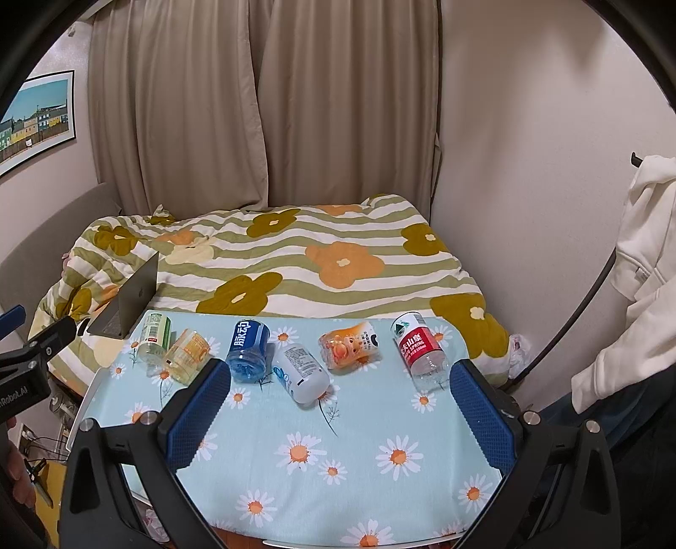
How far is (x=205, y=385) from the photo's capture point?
0.286ft

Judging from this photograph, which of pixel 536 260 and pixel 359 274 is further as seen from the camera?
pixel 359 274

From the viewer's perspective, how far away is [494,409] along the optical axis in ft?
0.24

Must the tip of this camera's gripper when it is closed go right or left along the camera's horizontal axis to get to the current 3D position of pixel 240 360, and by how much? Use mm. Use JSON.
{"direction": "left", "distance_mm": 147}

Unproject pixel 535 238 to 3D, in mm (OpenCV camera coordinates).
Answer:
(639, -159, 654)

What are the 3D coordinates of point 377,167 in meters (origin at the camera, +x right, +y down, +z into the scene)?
(0.231, -0.727, 1.447)

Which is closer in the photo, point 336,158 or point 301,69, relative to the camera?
point 301,69

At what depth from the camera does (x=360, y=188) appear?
1.53 metres

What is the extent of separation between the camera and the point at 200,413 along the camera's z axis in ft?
0.26

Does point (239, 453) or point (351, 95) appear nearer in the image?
point (239, 453)

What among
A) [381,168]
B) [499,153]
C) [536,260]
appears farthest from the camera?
[381,168]

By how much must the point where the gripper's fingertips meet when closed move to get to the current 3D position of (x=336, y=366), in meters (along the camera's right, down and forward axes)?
(-0.005, 0.084, 0.258)

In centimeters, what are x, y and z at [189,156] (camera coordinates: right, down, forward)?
(-87.4, -76.6, 119.3)

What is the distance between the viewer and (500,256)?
856 millimetres

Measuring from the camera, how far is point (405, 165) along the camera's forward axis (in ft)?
4.57

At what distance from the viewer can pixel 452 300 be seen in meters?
0.66

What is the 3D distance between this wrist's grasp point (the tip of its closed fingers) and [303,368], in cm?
23.2

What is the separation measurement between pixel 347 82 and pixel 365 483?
5.109 ft

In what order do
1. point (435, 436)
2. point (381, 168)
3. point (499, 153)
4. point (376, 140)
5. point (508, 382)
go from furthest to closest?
point (381, 168) → point (376, 140) → point (499, 153) → point (508, 382) → point (435, 436)

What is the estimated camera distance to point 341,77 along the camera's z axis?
3.429ft

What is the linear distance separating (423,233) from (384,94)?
844mm

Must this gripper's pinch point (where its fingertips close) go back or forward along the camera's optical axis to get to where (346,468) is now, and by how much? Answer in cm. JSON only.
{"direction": "forward", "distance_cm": 15.2}

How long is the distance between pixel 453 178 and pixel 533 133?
1.987 feet

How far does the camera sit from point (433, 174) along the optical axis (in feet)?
4.33

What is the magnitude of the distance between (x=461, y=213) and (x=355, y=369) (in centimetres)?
103.7

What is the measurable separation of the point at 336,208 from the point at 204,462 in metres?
1.31

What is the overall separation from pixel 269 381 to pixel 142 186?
5.494 feet
